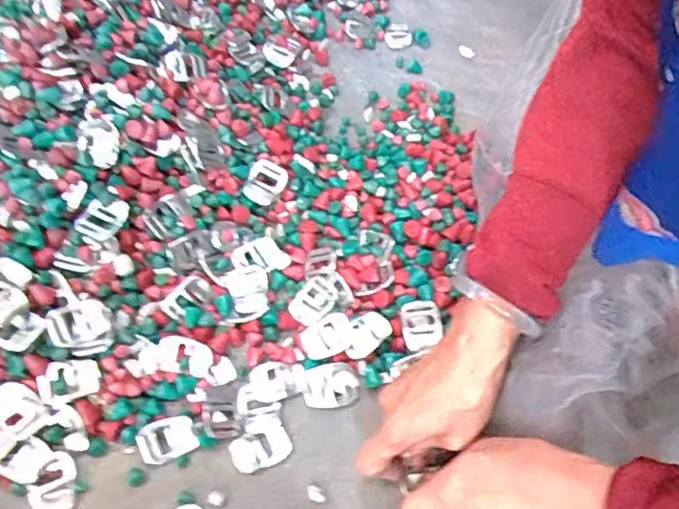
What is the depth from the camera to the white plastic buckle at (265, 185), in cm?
52.1
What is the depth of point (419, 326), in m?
0.46
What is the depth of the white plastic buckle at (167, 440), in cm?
42.9
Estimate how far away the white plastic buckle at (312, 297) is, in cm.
47.3
